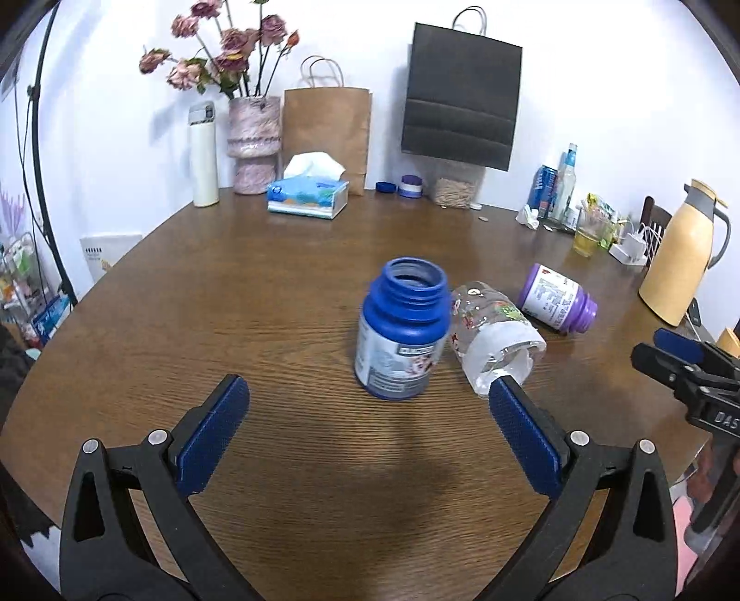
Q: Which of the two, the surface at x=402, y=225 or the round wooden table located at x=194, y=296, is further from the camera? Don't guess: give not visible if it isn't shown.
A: surface at x=402, y=225
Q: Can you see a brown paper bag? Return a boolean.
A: True
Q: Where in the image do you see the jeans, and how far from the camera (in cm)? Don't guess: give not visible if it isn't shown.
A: not visible
